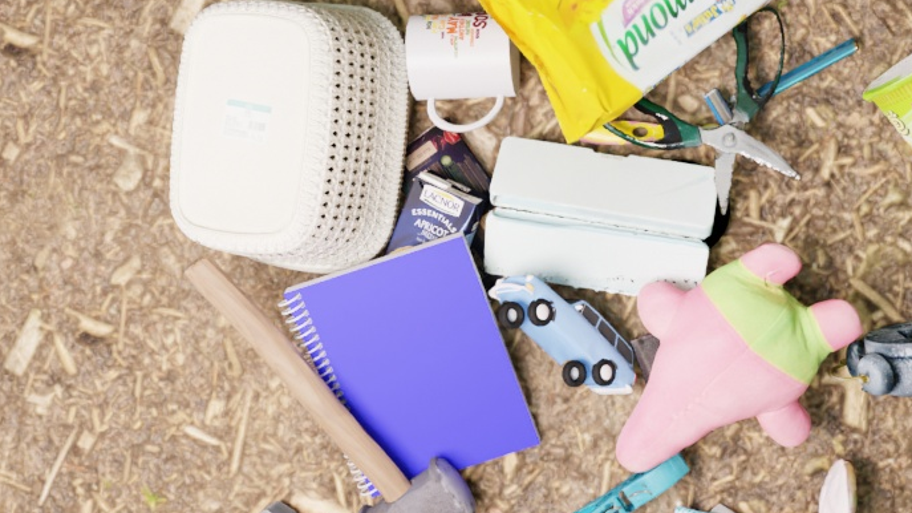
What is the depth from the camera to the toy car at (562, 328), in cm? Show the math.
Edges: (506, 277), (630, 392)
Physical size across the view ≈ 14.7 cm
Apparent size = √((630 − 506)² + (392 − 277)²) = 169 px
Focal length ≈ 1220 px
Distance from the camera = focal length × physical size / apparent size = 1220 × 14.7 / 169 = 106.1 cm
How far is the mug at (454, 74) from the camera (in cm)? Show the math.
Edges: (461, 14), (461, 132)
Physical size across the view ≈ 10.5 cm
Apparent size = 132 − 14 = 118 px
Distance from the camera = focal length × physical size / apparent size = 1220 × 10.5 / 118 = 108.6 cm
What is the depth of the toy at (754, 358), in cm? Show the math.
Edges: (640, 321), (861, 321)
Physical size across the view ≈ 18.8 cm
Apparent size = 861 − 640 = 221 px
Distance from the camera = focal length × physical size / apparent size = 1220 × 18.8 / 221 = 103.8 cm
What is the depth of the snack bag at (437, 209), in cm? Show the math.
Edges: (438, 127), (416, 245)
Physical size across the view ≈ 10.9 cm
Apparent size = √((438 − 416)² + (245 − 127)²) = 120 px
Distance from the camera = focal length × physical size / apparent size = 1220 × 10.9 / 120 = 110.8 cm
